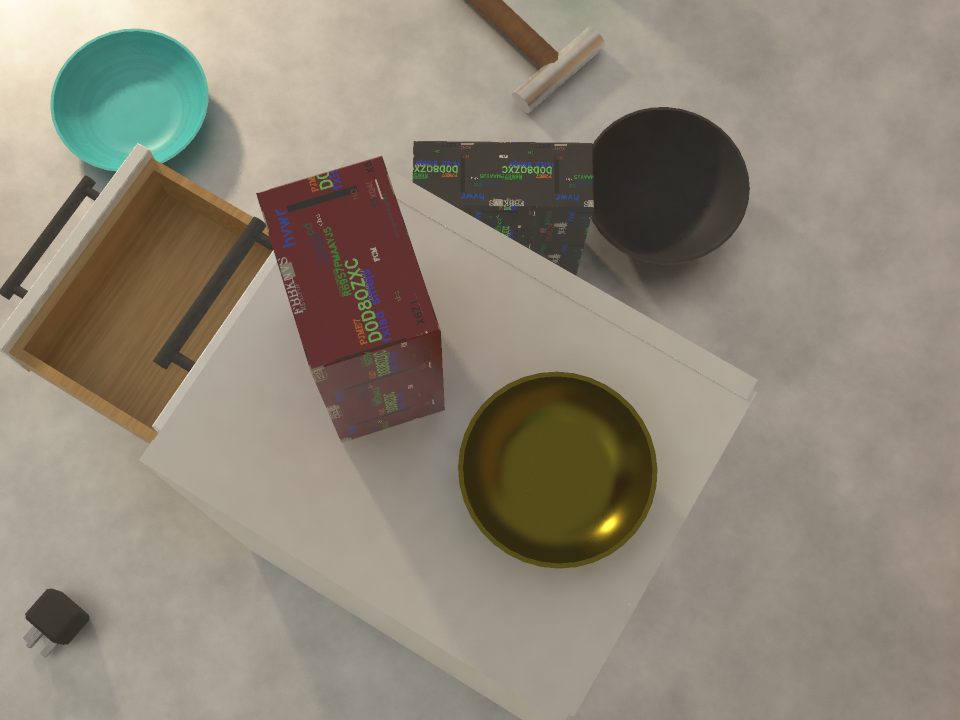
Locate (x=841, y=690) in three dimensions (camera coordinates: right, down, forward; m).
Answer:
(0.336, 0.307, 1.216)

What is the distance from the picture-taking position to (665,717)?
3.960 feet

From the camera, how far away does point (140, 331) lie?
1.100 m

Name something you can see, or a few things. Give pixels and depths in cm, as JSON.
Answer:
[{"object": "plug", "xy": [54, 620], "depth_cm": 118.1}]

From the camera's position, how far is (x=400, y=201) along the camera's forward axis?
0.860 m

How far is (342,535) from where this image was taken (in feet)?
2.630

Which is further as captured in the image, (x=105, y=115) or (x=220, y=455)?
(x=105, y=115)

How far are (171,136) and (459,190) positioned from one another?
0.387 meters

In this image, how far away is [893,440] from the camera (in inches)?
50.37

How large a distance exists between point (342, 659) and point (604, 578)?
489 mm

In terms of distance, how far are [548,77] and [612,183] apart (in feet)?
0.425

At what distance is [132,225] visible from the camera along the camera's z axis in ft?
3.610

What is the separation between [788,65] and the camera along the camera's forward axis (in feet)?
4.546

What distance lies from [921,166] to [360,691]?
2.549 feet

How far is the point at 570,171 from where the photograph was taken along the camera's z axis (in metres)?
1.125

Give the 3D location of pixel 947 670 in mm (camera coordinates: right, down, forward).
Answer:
(437, 290, 1222)

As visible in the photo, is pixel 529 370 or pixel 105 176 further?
pixel 105 176

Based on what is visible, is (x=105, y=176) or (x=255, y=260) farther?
(x=105, y=176)
